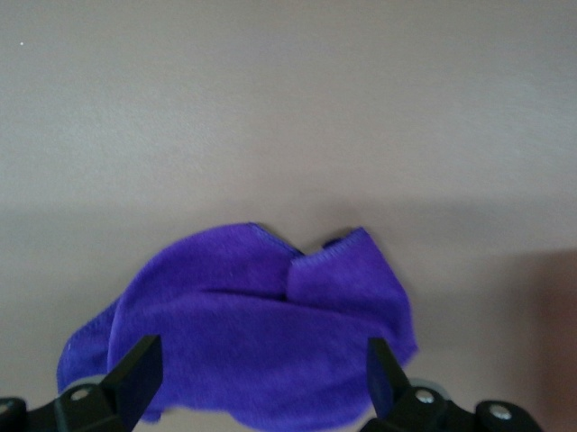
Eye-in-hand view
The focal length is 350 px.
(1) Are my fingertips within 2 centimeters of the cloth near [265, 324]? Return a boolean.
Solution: false
